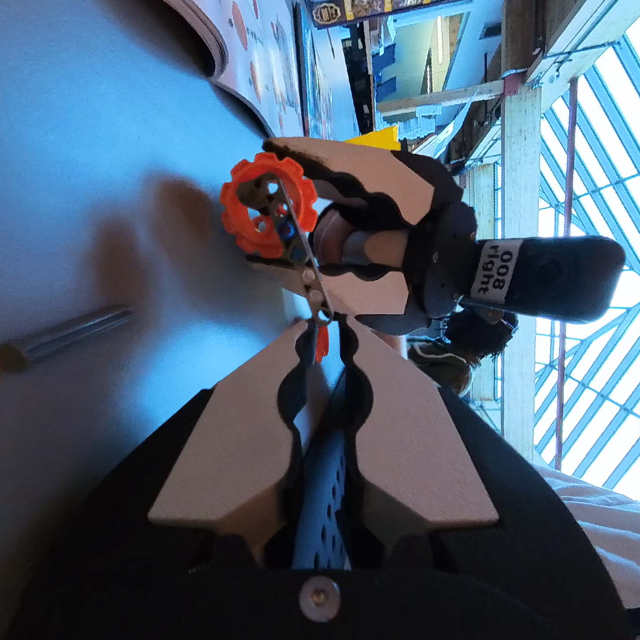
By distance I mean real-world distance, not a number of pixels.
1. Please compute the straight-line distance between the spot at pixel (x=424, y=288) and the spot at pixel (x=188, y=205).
about 13.8 cm
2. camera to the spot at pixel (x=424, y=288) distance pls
about 21.3 cm
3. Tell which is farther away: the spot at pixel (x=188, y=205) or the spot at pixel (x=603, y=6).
the spot at pixel (x=603, y=6)
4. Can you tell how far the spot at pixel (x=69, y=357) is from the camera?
about 7.8 cm
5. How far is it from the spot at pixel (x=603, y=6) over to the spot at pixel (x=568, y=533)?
about 645.6 cm
